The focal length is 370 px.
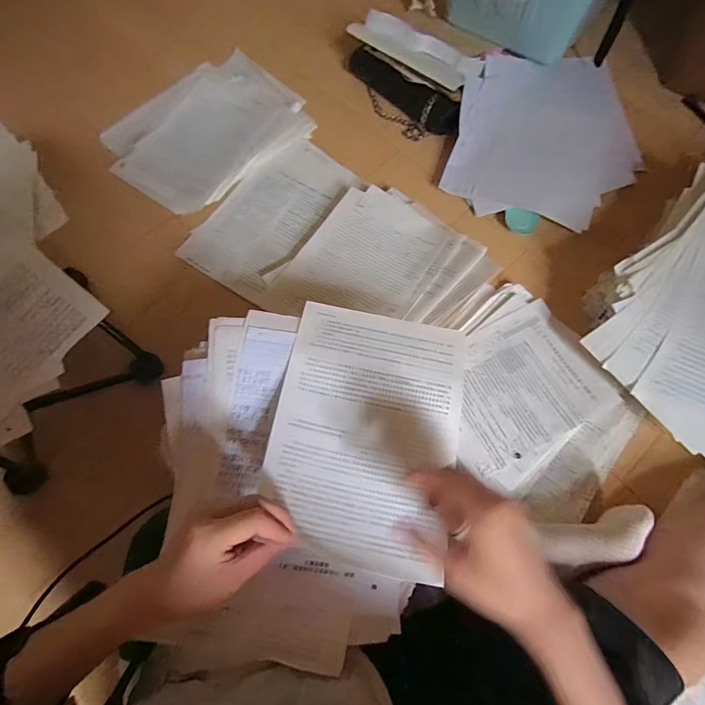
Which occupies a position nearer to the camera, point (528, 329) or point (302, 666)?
point (302, 666)

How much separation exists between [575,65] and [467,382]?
26.32 inches

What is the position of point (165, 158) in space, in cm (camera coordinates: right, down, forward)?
(-35.4, -36.6, 68.9)

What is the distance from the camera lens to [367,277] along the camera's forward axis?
589mm

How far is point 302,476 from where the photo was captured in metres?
0.347

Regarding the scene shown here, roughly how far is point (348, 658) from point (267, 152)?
2.525 ft

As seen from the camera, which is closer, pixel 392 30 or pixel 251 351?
pixel 251 351

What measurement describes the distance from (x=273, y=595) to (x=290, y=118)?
0.774 metres

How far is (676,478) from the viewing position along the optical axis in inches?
19.27

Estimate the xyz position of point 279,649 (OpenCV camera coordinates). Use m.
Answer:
(-0.068, 0.277, 0.341)

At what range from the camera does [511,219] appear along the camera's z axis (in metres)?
0.629

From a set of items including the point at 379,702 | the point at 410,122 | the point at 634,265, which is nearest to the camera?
the point at 379,702

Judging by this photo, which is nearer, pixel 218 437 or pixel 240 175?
pixel 218 437

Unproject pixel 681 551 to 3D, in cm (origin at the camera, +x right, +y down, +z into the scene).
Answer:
(36.7, 22.1, 40.7)

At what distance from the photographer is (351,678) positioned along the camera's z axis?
13.28 inches

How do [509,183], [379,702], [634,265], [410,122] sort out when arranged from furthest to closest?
[410,122] > [509,183] > [634,265] > [379,702]

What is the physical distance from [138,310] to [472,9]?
2.777 feet

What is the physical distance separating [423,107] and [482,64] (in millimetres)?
142

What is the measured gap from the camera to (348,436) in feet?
1.254

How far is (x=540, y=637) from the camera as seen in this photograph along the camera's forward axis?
239 mm

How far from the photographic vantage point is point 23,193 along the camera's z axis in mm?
371

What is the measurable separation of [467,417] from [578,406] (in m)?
0.158

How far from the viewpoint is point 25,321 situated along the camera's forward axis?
1.080 feet
